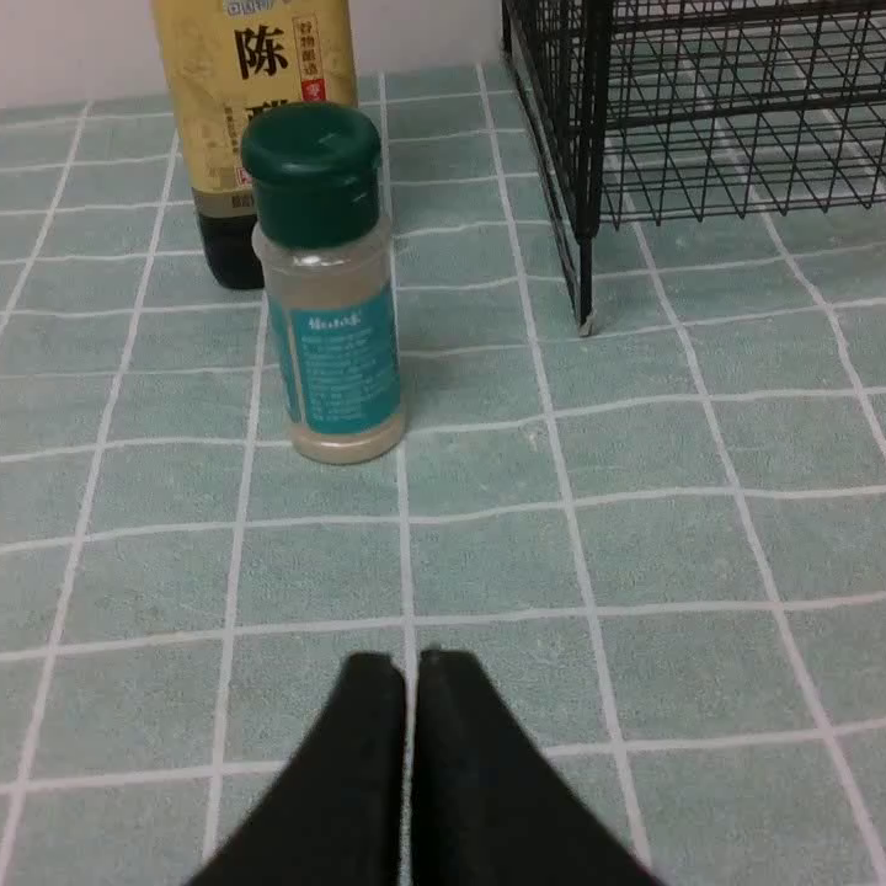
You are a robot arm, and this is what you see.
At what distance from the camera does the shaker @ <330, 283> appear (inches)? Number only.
11.8
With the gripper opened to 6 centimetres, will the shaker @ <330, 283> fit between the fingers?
Yes.
